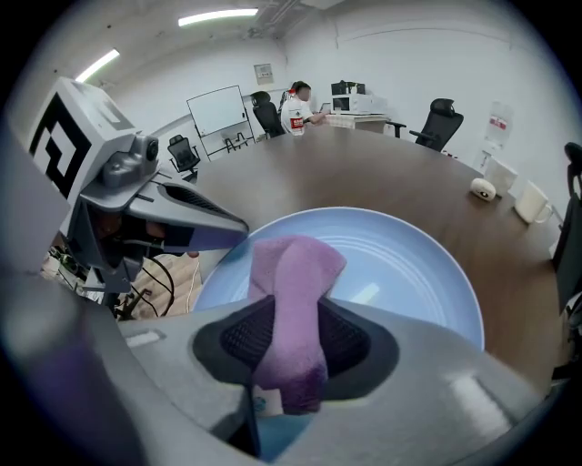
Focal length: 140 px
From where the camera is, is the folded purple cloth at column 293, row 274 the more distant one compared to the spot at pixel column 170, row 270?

no

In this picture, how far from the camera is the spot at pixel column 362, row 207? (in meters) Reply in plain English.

The distance between the lens and the spot at pixel column 362, row 207 is 0.203 m.

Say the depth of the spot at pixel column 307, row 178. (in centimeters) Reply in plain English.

Along the camera's viewing axis, the spot at pixel column 307, row 178 is 29.1 cm out.

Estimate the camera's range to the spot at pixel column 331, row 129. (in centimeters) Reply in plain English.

From where the picture was taken, the spot at pixel column 331, row 129 is about 66.2 cm away.

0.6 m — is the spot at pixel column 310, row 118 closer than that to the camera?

no

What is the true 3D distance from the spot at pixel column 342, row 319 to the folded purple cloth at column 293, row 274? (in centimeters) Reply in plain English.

The distance separating the spot at pixel column 342, row 319 and the folded purple cloth at column 293, row 274 is roughly 4.9 cm.

